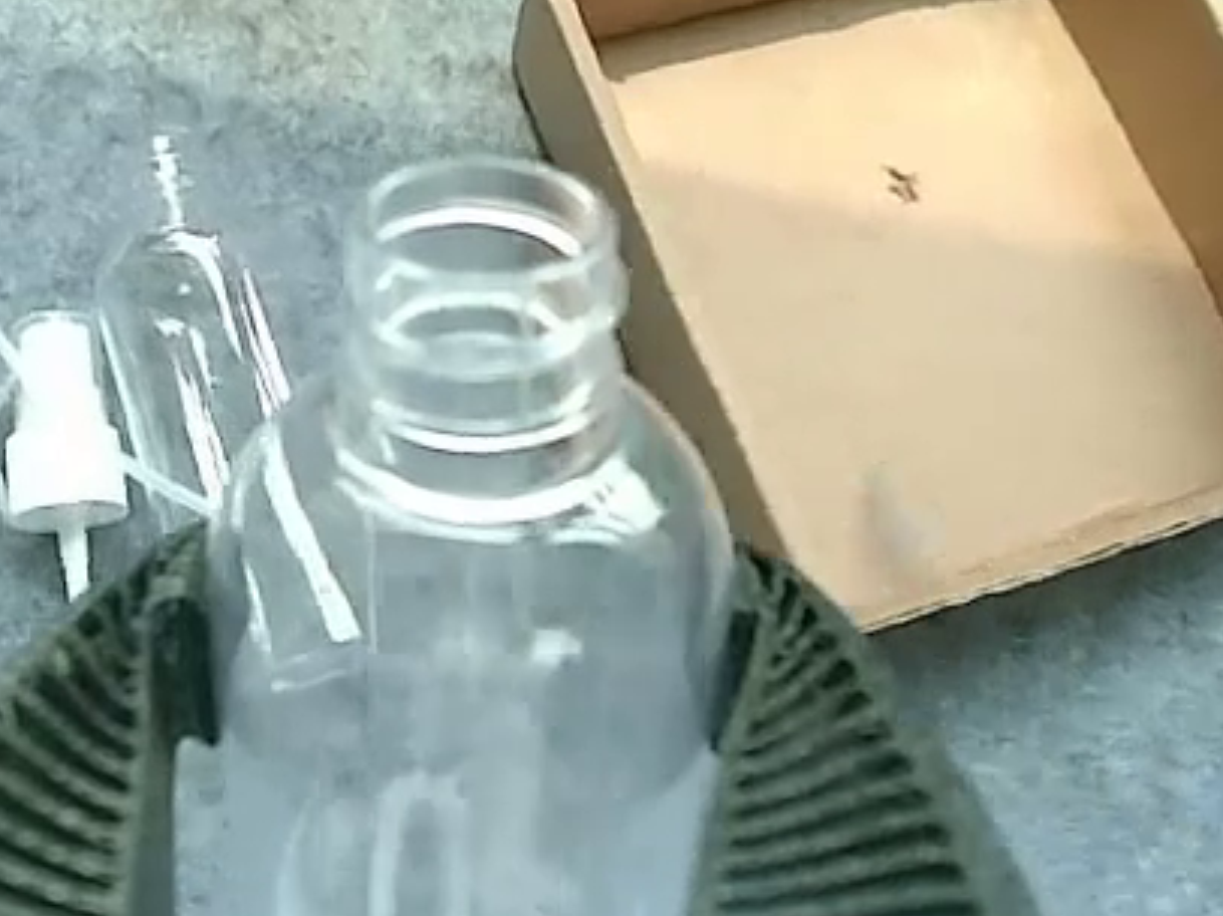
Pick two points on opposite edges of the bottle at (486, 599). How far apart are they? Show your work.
True span ≈ 4.4 cm
Edge pixels: (212, 599), (730, 599)
Span in the image = 730 - 212 = 518 px
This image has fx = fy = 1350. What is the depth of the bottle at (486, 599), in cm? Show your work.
Depth = focal length * true span / span in the image = 1350 * 4.4 / 518 = 11.5 cm
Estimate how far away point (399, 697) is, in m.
0.110
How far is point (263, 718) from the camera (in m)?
0.114
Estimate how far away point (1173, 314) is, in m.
0.327
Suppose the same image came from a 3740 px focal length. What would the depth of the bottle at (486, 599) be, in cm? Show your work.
Depth = focal length * true span / span in the image = 3740 * 4.4 / 518 = 31.8 cm
